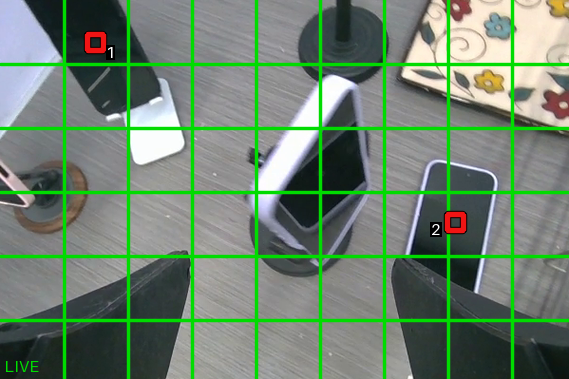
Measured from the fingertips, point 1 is 34.8 cm away.
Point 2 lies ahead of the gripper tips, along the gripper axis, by 16.7 cm.
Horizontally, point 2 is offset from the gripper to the right.
